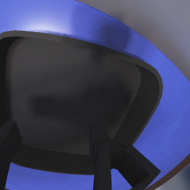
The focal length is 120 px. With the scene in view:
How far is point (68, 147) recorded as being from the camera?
0.204m

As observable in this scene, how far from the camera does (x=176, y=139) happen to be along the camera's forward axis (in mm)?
276

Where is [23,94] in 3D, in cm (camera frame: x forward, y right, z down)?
(14.5, -9.8, -0.2)

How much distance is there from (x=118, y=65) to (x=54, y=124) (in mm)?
128

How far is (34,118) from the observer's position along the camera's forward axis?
16.4 centimetres

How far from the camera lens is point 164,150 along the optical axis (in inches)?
11.26

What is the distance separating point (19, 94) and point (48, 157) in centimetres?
12.6

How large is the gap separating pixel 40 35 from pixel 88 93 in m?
0.099

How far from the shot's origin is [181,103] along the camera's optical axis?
212mm

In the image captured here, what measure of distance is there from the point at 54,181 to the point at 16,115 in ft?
0.823

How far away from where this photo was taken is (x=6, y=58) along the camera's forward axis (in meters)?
0.118

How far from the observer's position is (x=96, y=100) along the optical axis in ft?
0.555

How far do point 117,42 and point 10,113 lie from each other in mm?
187

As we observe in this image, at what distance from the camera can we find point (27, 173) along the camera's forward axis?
24.2cm

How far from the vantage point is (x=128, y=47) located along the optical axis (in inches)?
5.75

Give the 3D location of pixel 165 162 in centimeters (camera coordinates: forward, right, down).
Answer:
(33.6, 26.5, 23.3)

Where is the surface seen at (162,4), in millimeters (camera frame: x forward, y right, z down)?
(80, 68, -87)

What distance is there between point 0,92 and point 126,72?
0.174 metres
